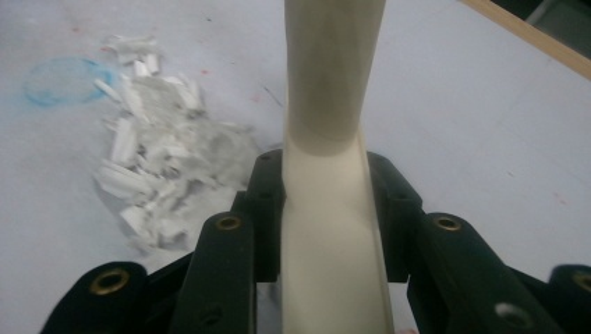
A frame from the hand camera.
> If I'm looking through this camera, how far away is point <538, 284>?
[1] 6.3 cm
[2] 3.2 cm
1
> closer one? the round handle at pixel <332, 71> / point <85, 84>
[1] point <85, 84>
[2] the round handle at pixel <332, 71>
2
> Measure how far the round handle at pixel <332, 71> and point <110, 75> are from each other.
[1] 18.5 cm
[2] 11.3 cm
1
> What's the z-distance of point <351, 159> from the camera?
[1] 9.8 cm
[2] 4.7 cm
[3] 2.2 cm
1
> Checking: how far is point <349, 180> from my camera right now?
[1] 14.7 cm
[2] 9.3 cm
[3] 5.9 cm
2
> Checking: how far is point <163, 32> from my camera right now?
[1] 15.6 cm
[2] 10.3 cm
[3] 35.4 cm
[4] 23.5 cm
4
> Tell me the distance from the camera to point <278, 77>.
[1] 2.3 cm
[2] 10.7 cm
[3] 5.0 cm
[4] 23.2 cm
4
